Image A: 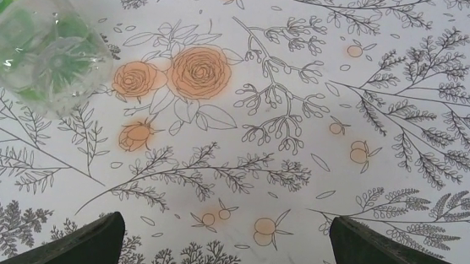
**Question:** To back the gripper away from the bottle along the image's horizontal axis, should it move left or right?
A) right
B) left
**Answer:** A

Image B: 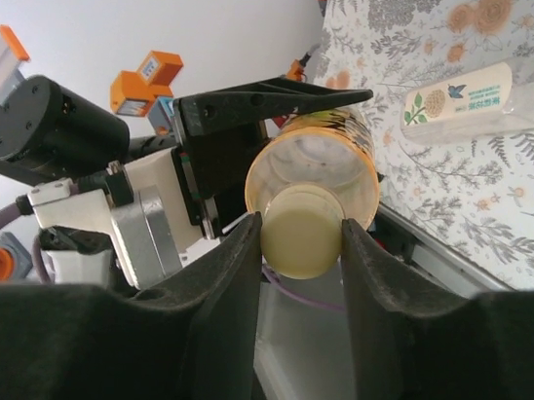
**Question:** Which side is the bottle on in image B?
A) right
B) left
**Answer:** A

